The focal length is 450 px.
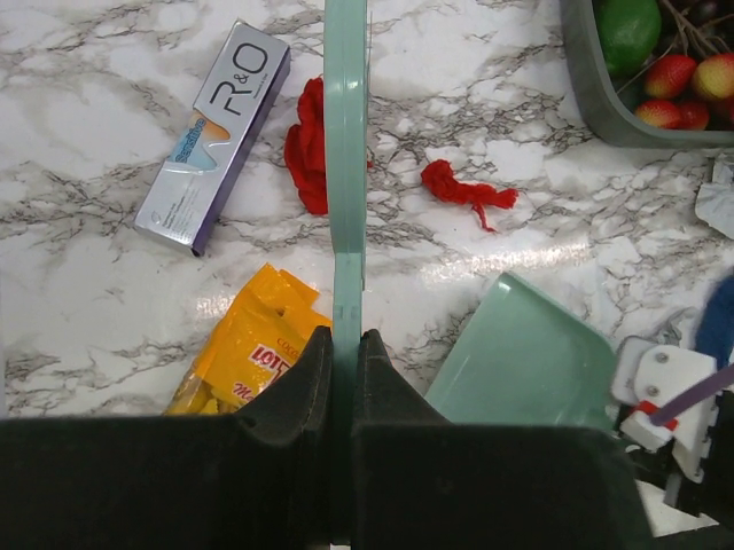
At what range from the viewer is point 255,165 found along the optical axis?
0.39 m

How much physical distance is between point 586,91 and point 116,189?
0.42 metres

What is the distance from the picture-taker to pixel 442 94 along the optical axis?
420 millimetres

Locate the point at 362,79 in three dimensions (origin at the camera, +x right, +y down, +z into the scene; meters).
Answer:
(-0.002, -0.047, 0.105)

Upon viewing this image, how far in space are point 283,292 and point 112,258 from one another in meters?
0.15

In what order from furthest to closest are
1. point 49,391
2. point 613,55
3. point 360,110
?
point 613,55
point 49,391
point 360,110

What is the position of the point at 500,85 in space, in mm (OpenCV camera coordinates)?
(125, -188, 429)

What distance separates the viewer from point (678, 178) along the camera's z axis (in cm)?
44.2

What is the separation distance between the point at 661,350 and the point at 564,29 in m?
0.34

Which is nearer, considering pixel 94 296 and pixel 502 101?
pixel 94 296

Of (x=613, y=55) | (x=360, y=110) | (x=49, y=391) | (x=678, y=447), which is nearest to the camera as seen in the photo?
(x=360, y=110)

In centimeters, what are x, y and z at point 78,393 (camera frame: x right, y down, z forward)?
(-23.3, 9.0, 35.5)

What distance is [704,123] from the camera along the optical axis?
1.349ft

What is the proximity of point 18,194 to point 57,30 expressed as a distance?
147 mm

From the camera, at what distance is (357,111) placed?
0.11 metres

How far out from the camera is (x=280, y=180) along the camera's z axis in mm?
393

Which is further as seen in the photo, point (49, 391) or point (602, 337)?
point (602, 337)

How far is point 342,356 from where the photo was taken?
116 millimetres

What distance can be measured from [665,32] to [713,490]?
397mm

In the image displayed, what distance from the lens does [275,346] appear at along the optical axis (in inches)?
12.28

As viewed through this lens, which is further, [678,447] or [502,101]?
[502,101]

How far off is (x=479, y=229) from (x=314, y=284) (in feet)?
0.52

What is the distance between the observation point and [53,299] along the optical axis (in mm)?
360
